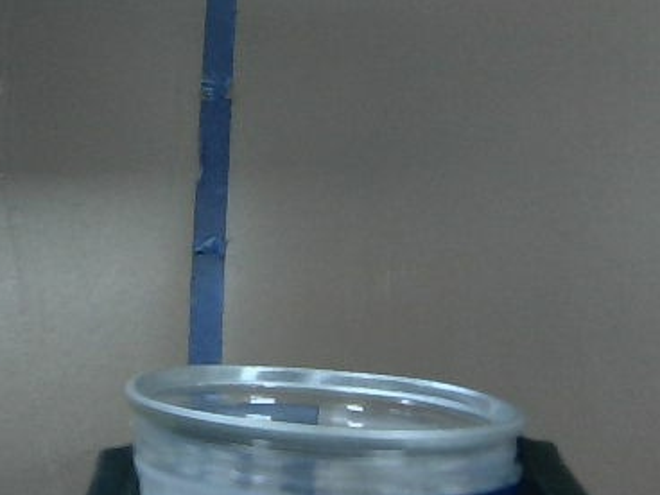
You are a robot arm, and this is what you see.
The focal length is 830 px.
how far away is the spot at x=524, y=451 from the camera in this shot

~6.1 inches

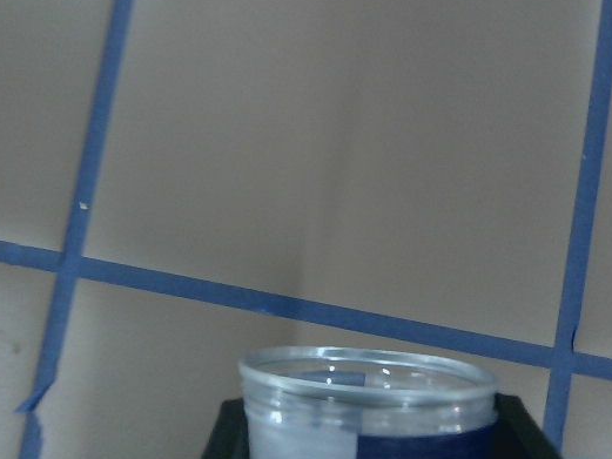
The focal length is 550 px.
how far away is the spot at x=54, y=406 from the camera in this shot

~10.1 inches

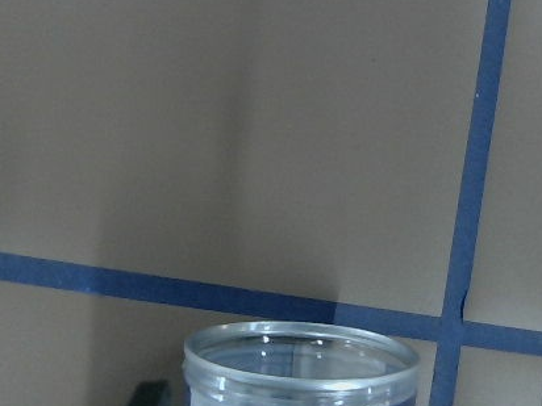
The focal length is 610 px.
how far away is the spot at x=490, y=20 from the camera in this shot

~9.7 inches

